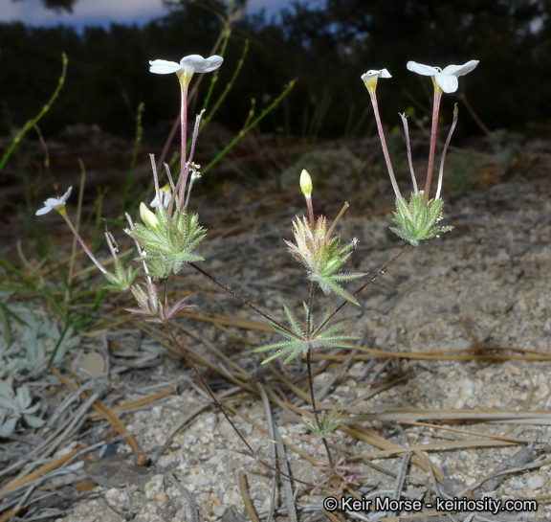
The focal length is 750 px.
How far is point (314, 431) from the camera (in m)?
0.153
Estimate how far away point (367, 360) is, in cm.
21.0
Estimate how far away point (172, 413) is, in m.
0.199
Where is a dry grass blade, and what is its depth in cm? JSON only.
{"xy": [436, 448], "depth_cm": 17.1}
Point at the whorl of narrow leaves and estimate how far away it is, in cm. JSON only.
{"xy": [303, 339], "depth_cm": 14.1}
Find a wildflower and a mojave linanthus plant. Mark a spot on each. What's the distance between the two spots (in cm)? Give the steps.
Wildflower: at (371, 88), depth ≈ 13.5 cm
Mojave linanthus plant: at (308, 246), depth ≈ 13.3 cm
Gap across the image ≈ 3.0 cm
Depth gap = 13.5 - 13.3 = 0.2 cm
Total distance = √(gap across the image² + depth gap²) = √(3.0² + 0.2²) = 3.0 cm
